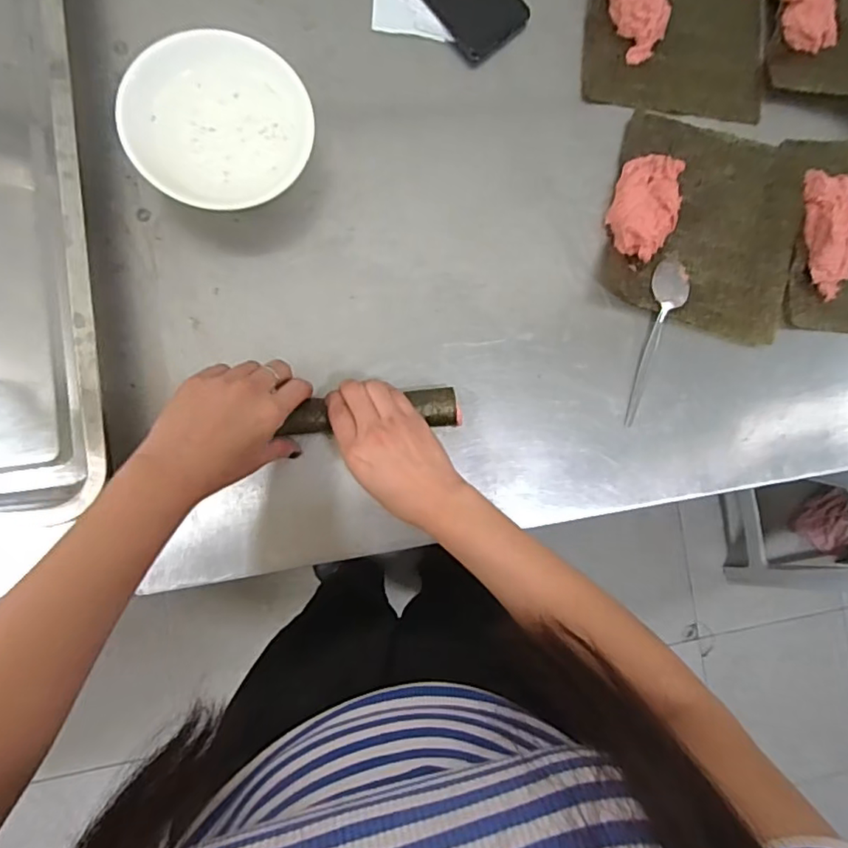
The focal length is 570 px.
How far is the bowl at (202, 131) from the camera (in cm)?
46.7
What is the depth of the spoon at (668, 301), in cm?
53.9
